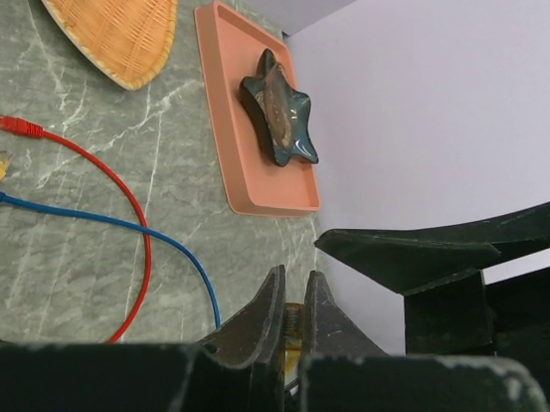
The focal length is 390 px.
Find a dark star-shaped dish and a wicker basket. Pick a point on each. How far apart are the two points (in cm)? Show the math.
Dark star-shaped dish: pixel (276, 108), depth ≈ 65.5 cm
Wicker basket: pixel (122, 29), depth ≈ 46.9 cm
Difference across the image ≈ 17.4 cm
Depth difference = 65.5 - 46.9 = 18.6 cm
Distance = √(difference across the image² + depth difference²) = √(17.4² + 18.6²) = 25.5 cm
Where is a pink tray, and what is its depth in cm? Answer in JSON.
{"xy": [262, 188], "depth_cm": 64.5}
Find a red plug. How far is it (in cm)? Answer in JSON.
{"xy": [18, 126], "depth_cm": 34.3}
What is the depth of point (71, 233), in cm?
37.6
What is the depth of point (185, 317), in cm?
47.2
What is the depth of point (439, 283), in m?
0.216
